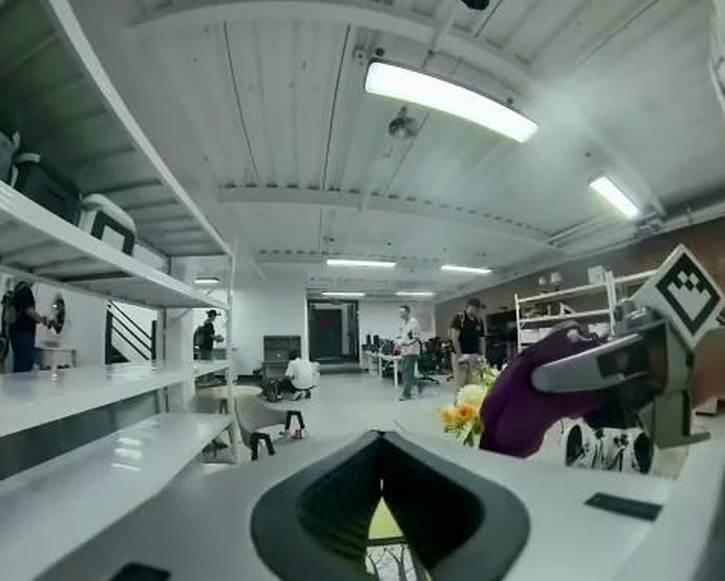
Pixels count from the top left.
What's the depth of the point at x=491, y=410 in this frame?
about 16.7 centimeters
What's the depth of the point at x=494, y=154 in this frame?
about 196.0 centimeters
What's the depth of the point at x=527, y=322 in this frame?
about 402.4 centimeters
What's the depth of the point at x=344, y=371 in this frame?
about 539.7 centimeters
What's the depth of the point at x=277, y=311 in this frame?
about 502.0 centimeters
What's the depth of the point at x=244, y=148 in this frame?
about 190.5 centimeters
